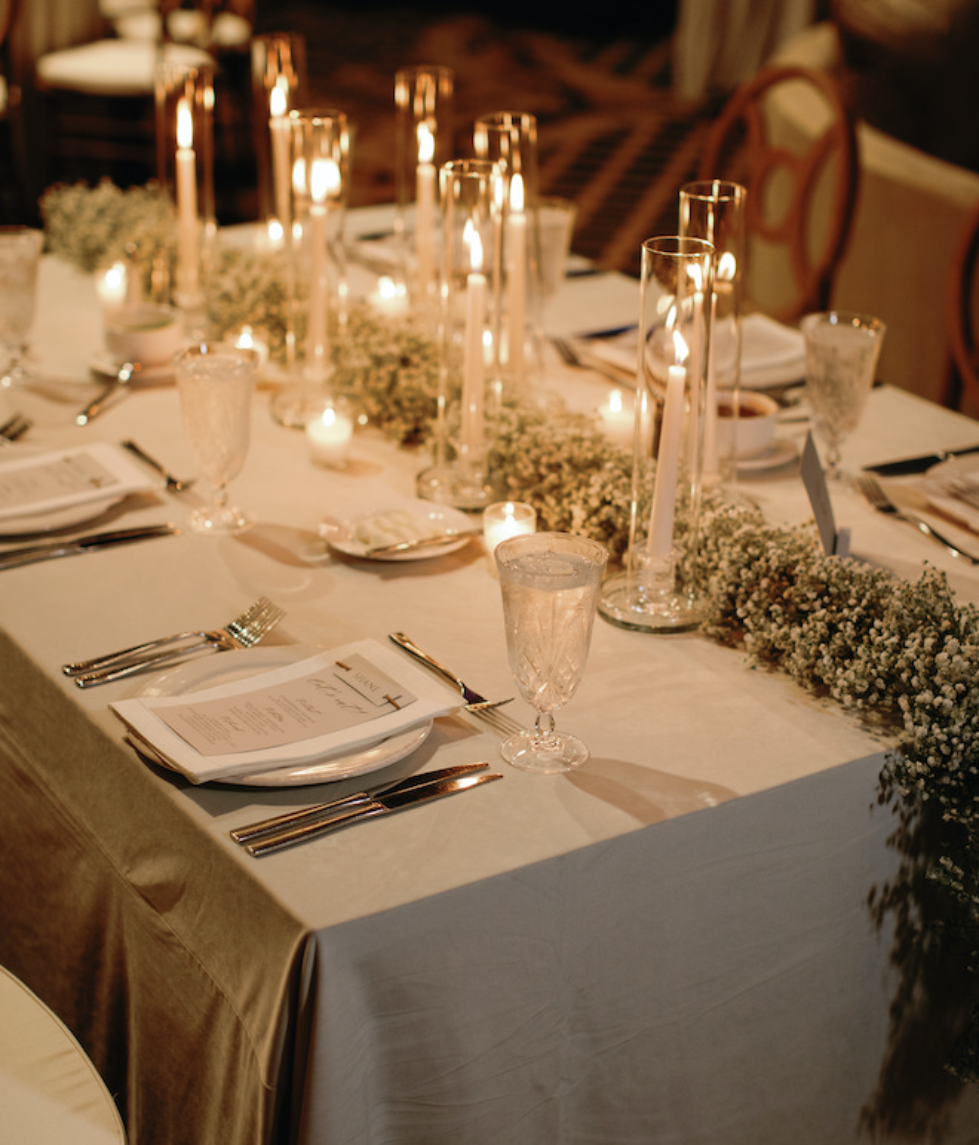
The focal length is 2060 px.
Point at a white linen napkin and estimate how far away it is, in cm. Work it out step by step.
Position in the image: (288, 714)
Edge pixels: (140, 737), (457, 696)
Size in the image = √((457 - 140)² + (737 - 696)²) = 320 px
Real size ≈ 24.3 cm
Depth = focal length · real size / size in the image = 2060 · 24.3 / 320 = 156.4 cm
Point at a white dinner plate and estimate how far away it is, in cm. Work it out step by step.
Position in the image: (292, 771)
Edge pixels: (159, 674), (393, 763)
Size in the image = √((393 - 159)² + (763 - 674)²) = 250 px
Real size ≈ 19.7 cm
Depth = focal length · real size / size in the image = 2060 · 19.7 / 250 = 162.3 cm
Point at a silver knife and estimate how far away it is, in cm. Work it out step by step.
Position in the image: (352, 800)
Edge pixels: (233, 835), (488, 764)
Size in the image = √((488 - 233)² + (835 - 764)²) = 265 px
Real size ≈ 19.1 cm
Depth = focal length · real size / size in the image = 2060 · 19.1 / 265 = 148.5 cm
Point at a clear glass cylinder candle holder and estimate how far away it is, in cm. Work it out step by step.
Position in the image: (666, 441)
Edge pixels: (651, 631), (678, 236)
Size in the image = √((678 - 651)² + (631 - 236)²) = 396 px
Real size ≈ 33.6 cm
Depth = focal length · real size / size in the image = 2060 · 33.6 / 396 = 174.8 cm
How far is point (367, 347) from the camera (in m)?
2.271
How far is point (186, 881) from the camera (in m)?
1.492
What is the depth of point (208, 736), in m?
1.535
